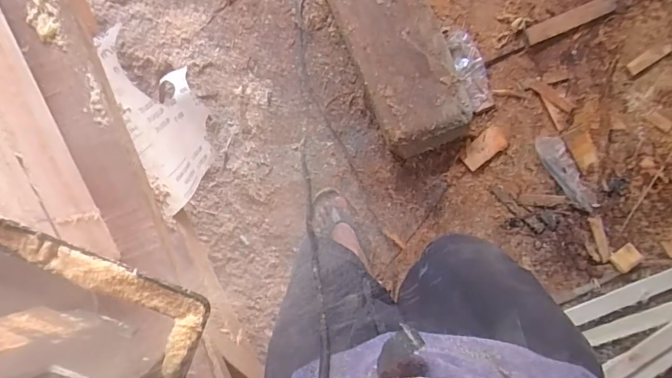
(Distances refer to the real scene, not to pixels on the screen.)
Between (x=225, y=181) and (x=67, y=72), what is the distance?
81.9 cm

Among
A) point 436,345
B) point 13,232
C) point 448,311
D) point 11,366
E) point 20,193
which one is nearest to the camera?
point 11,366

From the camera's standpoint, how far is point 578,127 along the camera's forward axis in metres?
1.232

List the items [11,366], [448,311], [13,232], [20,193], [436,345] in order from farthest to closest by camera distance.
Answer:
[448,311]
[436,345]
[20,193]
[13,232]
[11,366]

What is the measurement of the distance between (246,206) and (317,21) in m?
0.527

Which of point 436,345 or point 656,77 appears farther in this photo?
point 656,77

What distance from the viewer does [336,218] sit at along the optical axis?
1178 millimetres

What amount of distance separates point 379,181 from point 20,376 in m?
1.098

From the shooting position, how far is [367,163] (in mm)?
1217

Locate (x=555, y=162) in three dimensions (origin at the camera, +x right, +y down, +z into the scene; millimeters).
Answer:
(592, -72, 1218)

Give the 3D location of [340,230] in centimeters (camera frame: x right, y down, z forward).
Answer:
(1.2, 10.7, 114.4)

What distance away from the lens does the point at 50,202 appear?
337 millimetres

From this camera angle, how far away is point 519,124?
4.043 feet

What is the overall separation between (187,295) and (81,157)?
9.61 inches

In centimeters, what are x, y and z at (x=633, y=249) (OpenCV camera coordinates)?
(80.4, 16.4, 121.8)

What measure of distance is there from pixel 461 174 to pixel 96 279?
111.1 centimetres

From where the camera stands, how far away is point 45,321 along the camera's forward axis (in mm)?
180

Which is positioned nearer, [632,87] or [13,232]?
[13,232]

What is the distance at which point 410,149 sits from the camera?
45.13 inches

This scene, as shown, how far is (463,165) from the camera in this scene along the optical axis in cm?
121.6

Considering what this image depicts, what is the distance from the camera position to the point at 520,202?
4.062ft
